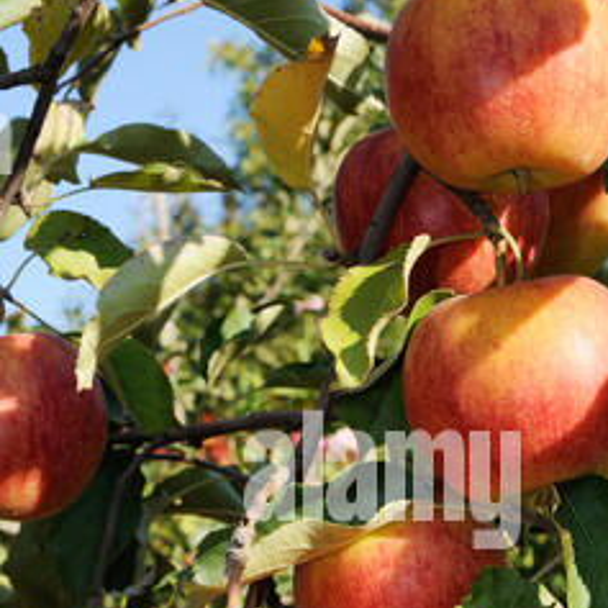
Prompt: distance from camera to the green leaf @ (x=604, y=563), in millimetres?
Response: 517

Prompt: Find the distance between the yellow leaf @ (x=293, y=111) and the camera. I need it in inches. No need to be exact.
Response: 23

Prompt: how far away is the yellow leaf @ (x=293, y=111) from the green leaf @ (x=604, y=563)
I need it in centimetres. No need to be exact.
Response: 19

